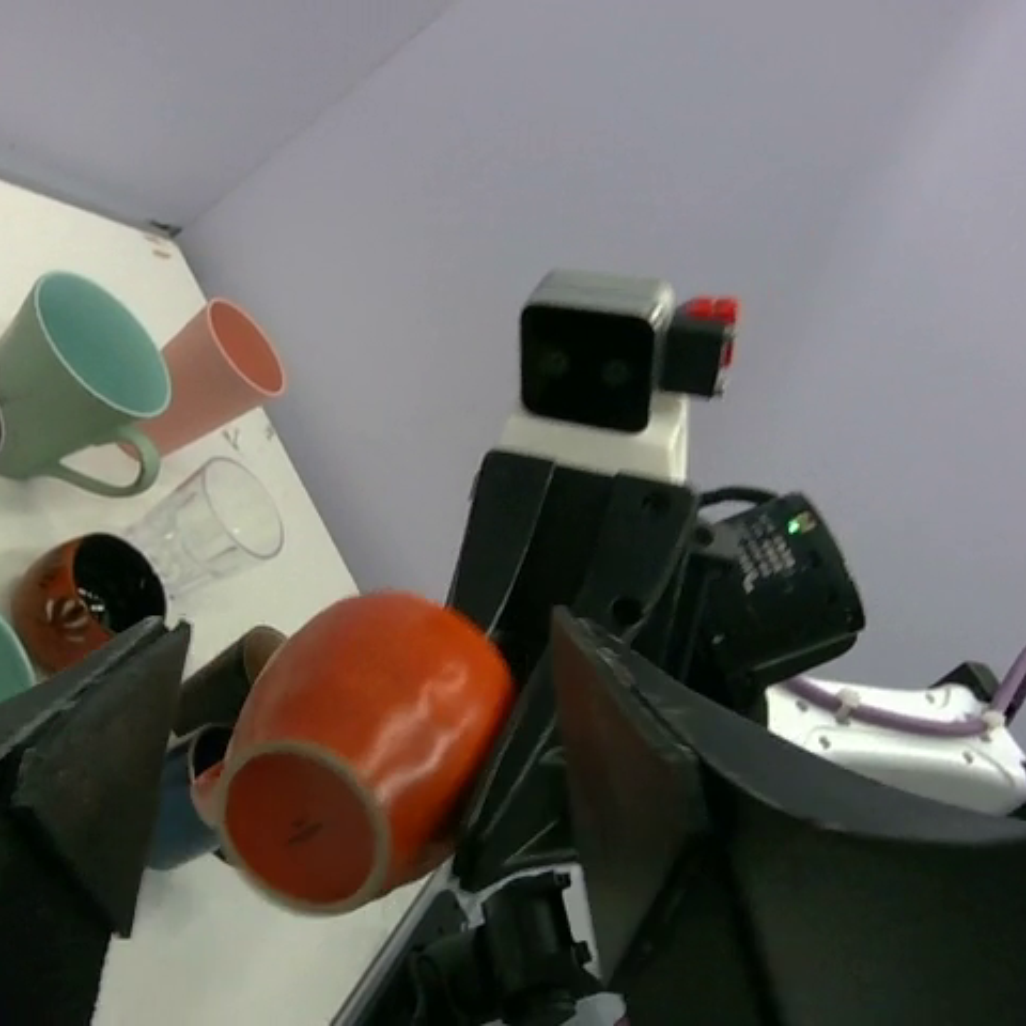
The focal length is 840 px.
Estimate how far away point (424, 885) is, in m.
0.70
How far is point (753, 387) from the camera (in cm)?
78.7
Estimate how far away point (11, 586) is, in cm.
49.9
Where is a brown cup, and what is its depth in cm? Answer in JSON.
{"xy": [95, 586], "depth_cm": 50.1}
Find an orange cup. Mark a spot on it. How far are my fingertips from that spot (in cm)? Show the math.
Where the fingertips would meet: at (358, 657), depth ~ 14.8 cm
Orange cup: at (370, 725), depth ~ 16.1 cm
Ahead = object depth - fingertip depth = 16.1 - 14.8 = 1.3 cm
Right of the fingertips ~ 0.2 cm
Down from the fingertips ~ 1.5 cm
Total distance = sqrt(ahead**2 + right**2 + down**2) = sqrt(1.3**2 + 0.2**2 + 1.5**2) = 2.0 cm
